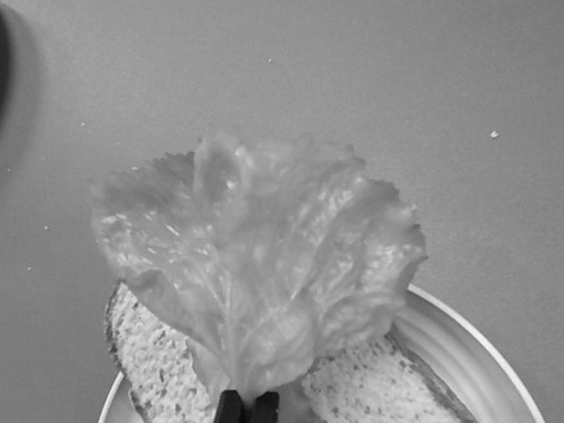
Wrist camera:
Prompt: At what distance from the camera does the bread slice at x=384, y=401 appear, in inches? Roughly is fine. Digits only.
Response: 7

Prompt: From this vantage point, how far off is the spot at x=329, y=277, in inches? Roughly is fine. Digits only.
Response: 6

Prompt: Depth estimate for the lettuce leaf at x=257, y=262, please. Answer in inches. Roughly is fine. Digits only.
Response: 6

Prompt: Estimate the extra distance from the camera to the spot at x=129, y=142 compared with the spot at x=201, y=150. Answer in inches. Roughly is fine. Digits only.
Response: 6

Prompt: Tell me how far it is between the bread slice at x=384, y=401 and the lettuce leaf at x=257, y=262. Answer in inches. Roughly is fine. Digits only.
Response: 3

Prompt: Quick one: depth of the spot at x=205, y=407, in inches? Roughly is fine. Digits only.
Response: 8

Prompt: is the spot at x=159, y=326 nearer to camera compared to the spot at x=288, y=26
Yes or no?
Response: Yes.

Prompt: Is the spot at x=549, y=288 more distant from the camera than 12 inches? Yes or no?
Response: No.

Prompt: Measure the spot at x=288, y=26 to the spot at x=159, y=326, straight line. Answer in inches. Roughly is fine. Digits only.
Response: 7

